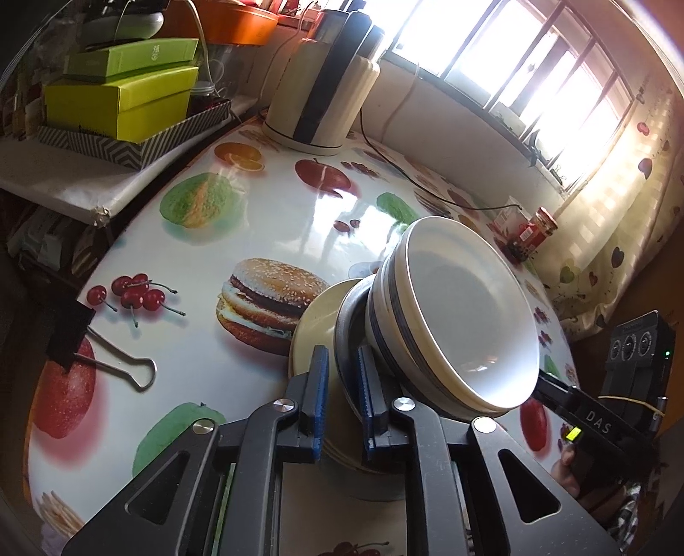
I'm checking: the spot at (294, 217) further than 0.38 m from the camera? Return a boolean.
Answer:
false
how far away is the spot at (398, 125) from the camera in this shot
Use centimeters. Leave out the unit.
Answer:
53.2
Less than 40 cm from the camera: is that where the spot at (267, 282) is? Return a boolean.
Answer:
true
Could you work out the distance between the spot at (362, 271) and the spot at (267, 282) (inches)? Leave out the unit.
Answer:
3.8
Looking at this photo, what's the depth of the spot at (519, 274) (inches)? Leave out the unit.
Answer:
18.5
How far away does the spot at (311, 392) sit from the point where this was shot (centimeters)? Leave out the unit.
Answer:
8.5
